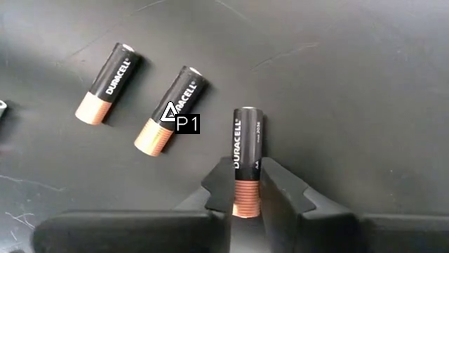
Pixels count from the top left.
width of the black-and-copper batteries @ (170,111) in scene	1.3 cm
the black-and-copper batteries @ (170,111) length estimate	4.5 cm
